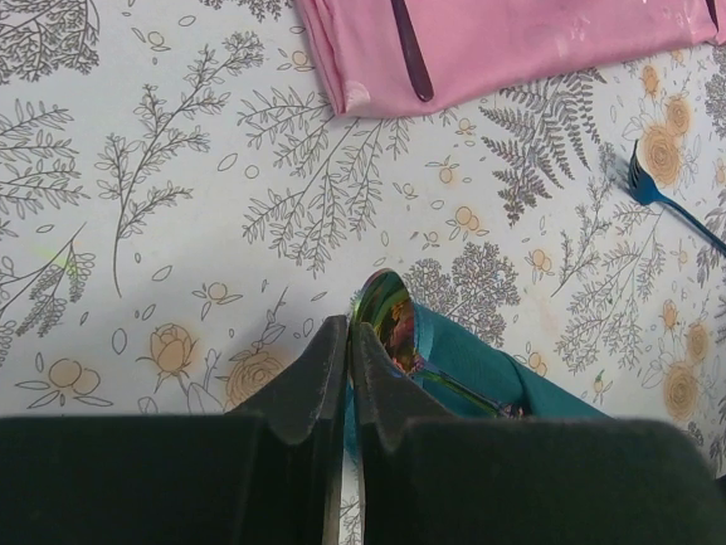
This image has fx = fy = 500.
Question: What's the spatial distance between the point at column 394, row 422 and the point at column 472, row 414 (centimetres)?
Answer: 16.7 cm

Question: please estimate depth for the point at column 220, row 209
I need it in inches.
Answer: 8.3 in

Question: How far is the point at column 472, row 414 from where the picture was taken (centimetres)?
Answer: 22.9 cm

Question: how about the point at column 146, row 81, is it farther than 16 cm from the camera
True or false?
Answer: True

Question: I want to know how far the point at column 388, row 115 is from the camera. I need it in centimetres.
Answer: 24.9 cm

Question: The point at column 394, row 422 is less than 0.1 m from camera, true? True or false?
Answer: True

